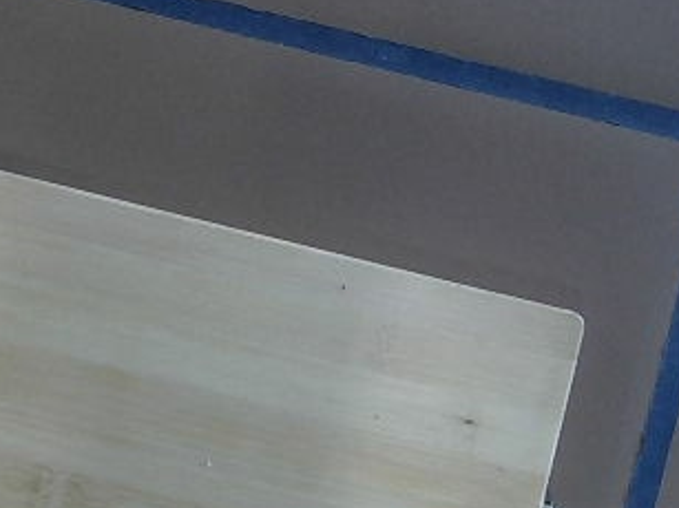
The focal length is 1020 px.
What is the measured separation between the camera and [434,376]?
13.58 inches

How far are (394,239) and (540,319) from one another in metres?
0.057

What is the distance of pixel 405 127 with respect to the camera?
1.170ft

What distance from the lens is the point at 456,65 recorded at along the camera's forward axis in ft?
1.167

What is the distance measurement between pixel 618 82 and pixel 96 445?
0.218 m

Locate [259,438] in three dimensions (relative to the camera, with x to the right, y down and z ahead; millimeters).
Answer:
(-27, 63, 349)

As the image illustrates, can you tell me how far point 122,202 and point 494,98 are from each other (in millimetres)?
135

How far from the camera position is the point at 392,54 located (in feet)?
1.173

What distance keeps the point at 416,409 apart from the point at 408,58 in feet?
0.400

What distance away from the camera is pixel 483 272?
0.354 meters

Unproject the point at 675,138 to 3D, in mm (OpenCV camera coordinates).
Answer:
(117, -40, 350)

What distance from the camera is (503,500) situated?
1.124 ft

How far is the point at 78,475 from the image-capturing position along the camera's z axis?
0.353 m

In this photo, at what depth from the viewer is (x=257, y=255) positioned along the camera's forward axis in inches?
13.80

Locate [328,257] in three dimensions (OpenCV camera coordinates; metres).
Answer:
(-0.004, 0.001, 0.349)

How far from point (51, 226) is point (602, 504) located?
0.212m

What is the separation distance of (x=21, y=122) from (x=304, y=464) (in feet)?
0.511

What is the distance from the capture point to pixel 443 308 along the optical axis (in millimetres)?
345
